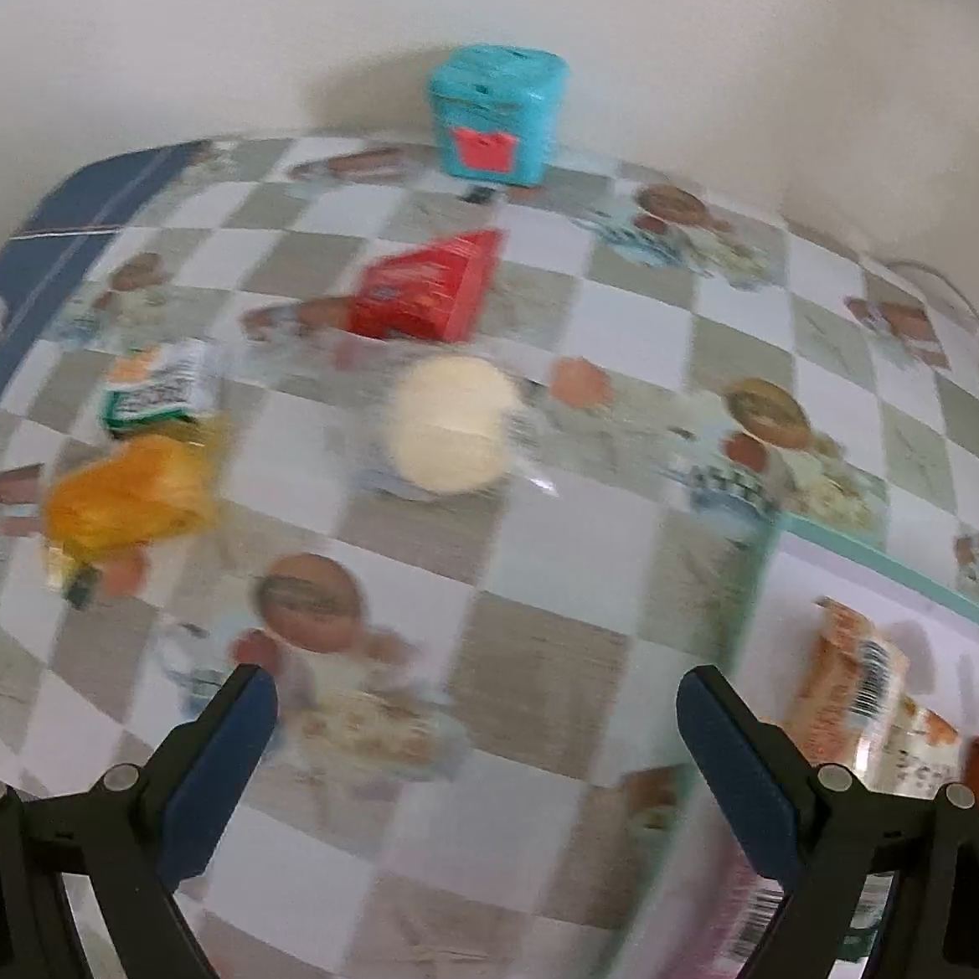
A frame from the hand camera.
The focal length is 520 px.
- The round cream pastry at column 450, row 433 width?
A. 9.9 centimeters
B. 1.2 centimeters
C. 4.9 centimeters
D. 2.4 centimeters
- C
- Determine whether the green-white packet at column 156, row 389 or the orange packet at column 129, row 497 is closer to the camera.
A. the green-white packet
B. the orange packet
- B
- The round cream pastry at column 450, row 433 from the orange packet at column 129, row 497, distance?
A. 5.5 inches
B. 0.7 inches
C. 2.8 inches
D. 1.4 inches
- A
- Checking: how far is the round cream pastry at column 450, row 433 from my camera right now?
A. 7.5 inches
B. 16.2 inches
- A
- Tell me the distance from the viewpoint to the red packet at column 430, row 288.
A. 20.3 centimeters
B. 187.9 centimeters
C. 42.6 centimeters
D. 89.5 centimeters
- A
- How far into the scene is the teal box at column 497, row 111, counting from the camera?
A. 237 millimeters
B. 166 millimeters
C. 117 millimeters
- A
